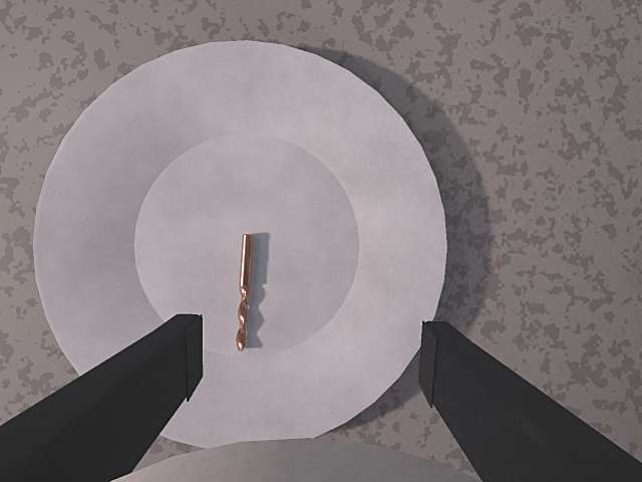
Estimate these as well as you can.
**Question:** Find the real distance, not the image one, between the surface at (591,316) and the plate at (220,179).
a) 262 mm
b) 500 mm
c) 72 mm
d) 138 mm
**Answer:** a

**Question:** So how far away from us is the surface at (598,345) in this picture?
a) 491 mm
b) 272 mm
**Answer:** b

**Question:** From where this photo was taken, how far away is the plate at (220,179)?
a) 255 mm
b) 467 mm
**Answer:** a

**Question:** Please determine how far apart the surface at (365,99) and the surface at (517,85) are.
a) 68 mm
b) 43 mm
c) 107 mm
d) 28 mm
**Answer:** c

